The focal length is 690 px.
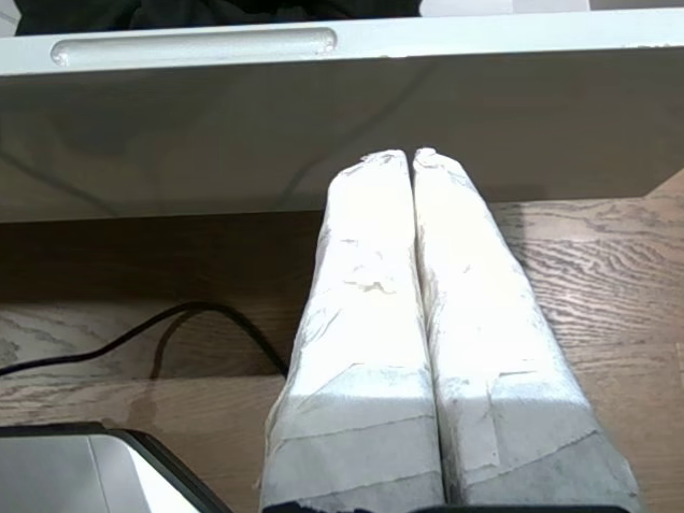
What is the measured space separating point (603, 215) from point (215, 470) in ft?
1.846

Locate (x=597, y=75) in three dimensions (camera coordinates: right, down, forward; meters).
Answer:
(0.115, -0.082, 0.307)

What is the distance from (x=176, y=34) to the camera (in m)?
0.289

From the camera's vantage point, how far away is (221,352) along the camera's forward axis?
0.857 meters

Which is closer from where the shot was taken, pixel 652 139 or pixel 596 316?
pixel 652 139

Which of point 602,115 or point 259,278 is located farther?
point 259,278

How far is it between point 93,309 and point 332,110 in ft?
2.086

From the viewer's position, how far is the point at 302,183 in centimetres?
45.9

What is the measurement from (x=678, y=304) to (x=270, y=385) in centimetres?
50.0

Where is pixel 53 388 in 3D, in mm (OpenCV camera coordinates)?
(-354, 162, 859)

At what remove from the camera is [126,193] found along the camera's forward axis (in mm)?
468

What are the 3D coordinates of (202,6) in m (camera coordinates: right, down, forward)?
(-0.082, -0.147, 0.400)

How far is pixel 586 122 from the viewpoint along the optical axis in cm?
36.5

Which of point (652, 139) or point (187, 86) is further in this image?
point (652, 139)

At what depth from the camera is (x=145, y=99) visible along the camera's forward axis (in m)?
0.319

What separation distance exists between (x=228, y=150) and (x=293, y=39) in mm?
118

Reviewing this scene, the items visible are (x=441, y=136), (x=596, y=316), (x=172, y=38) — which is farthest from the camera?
(x=596, y=316)

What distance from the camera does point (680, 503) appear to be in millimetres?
794

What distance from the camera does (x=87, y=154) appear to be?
391 mm

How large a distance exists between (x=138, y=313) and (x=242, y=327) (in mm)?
134

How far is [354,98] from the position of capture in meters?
0.323

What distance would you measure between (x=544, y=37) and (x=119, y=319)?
0.712 m

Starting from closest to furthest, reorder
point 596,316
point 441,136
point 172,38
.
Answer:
point 172,38 → point 441,136 → point 596,316
